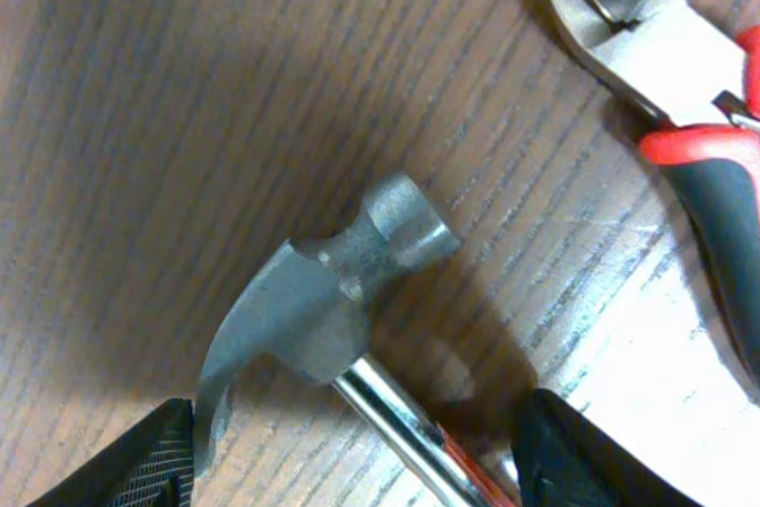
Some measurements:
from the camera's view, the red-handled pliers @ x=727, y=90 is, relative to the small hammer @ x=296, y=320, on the right.
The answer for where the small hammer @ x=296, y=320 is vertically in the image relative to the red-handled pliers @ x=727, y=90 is down.
